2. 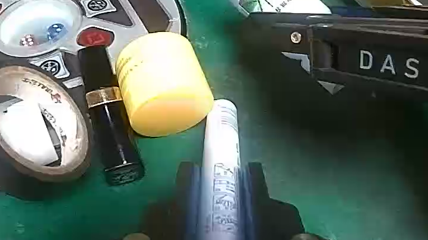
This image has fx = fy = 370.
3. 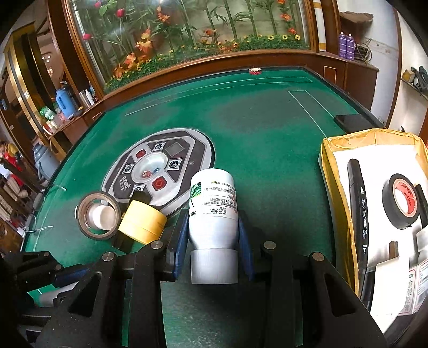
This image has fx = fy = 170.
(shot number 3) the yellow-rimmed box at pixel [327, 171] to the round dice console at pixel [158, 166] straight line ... 20.6 centimeters.
